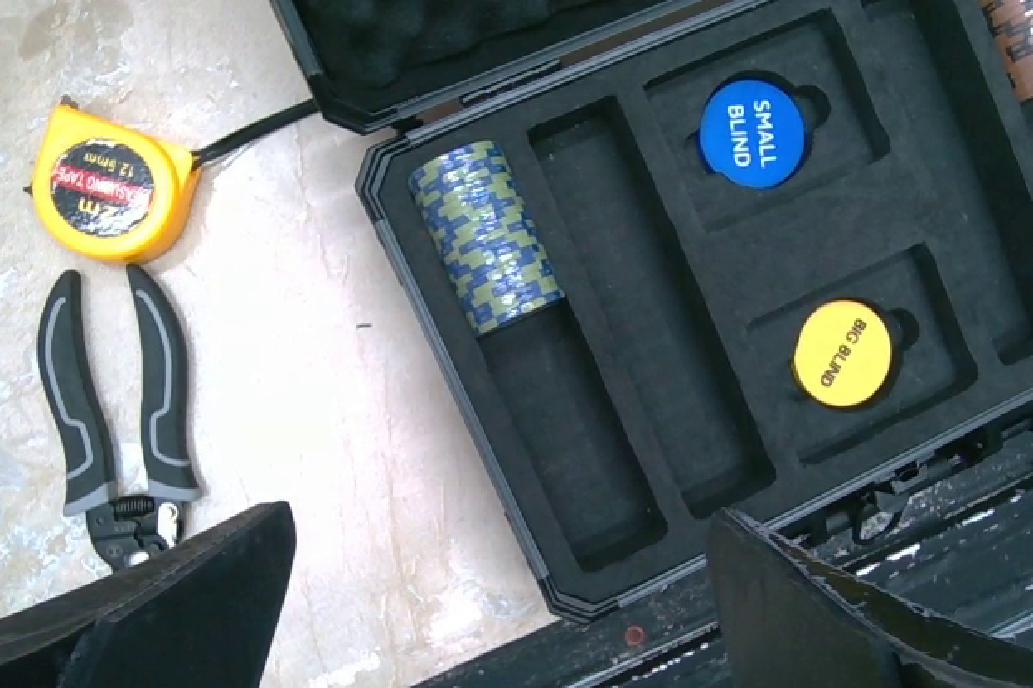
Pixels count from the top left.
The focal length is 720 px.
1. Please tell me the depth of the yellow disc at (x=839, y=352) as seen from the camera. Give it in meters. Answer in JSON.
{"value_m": 0.324}
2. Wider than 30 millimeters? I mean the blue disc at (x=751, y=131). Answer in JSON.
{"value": true}
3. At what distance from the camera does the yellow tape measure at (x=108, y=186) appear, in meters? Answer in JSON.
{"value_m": 0.293}
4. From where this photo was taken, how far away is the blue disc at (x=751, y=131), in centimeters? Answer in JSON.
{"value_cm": 31.4}
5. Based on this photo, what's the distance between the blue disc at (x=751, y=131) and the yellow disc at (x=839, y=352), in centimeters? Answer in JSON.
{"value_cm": 10.6}
